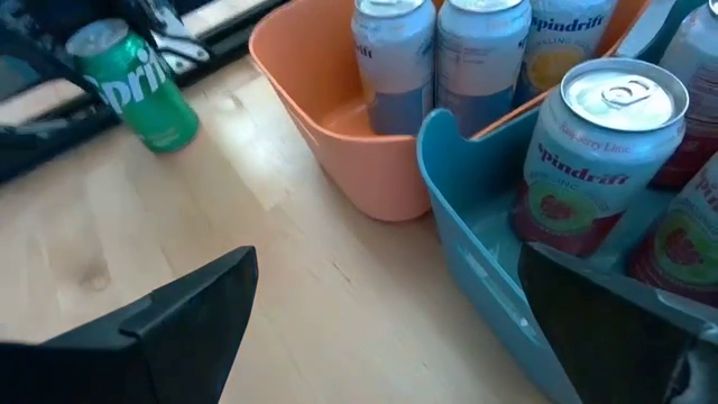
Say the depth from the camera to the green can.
0.317 m

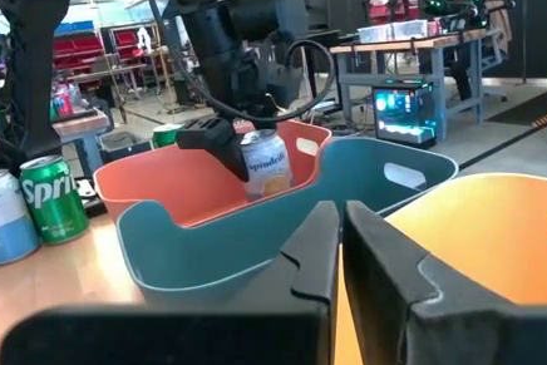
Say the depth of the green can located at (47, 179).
0.571 m

